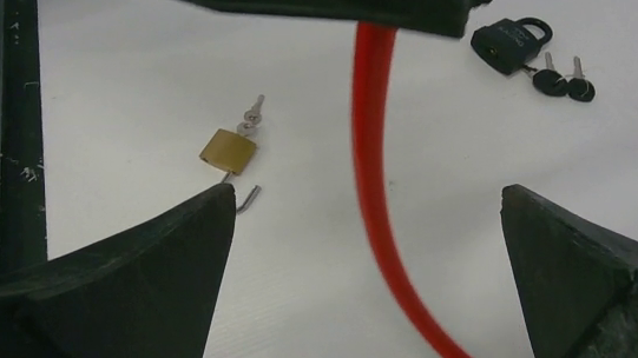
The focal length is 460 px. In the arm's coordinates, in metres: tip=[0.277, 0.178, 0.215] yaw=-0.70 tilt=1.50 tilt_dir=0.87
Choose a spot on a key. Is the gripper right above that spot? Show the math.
Key: pixel (581, 90)
Spot straight below the gripper: (354, 341)
Error right in the image ~ 0.218 m
Error up in the image ~ 0.233 m
Image right, in the arm's axes = (cos(yaw), sin(yaw)) = (cos(-0.70), sin(-0.70)) = (0.765, -0.644)
Image up, in the arm's axes = (-sin(yaw), cos(yaw)) = (0.644, 0.765)
Move = error right * image right + error up * image up = 0.218 * (0.765, -0.644) + 0.233 * (0.644, 0.765) = (0.317, 0.038) m
Target = tip + move = (0.277, 0.178) + (0.317, 0.038) = (0.594, 0.216) m
Distance to move = sqrt(0.317**2 + 0.038**2) = 0.319 m
Lined up (within 0.02 m)? 0.319 >= 0.02, so no
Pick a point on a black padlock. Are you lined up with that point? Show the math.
Black padlock: pixel (505, 45)
Spot straight below the gripper: (354, 341)
Error right in the image ~ 0.142 m
Error up in the image ~ 0.272 m
Image right, in the arm's axes = (cos(yaw), sin(yaw)) = (cos(-0.70), sin(-0.70)) = (0.765, -0.644)
Image up, in the arm's axes = (-sin(yaw), cos(yaw)) = (0.644, 0.765)
Move = error right * image right + error up * image up = 0.142 * (0.765, -0.644) + 0.272 * (0.644, 0.765) = (0.284, 0.117) m
Target = tip + move = (0.277, 0.178) + (0.284, 0.117) = (0.561, 0.295) m
Distance to move = sqrt(0.284**2 + 0.117**2) = 0.307 m
Lined up (within 0.02 m)? 0.307 >= 0.02, so no
